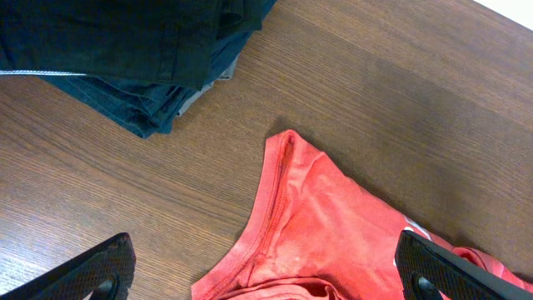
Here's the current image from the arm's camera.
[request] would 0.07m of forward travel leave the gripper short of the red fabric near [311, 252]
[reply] yes
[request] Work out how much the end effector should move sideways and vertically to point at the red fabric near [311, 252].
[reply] right 0.050m, then down 0.161m
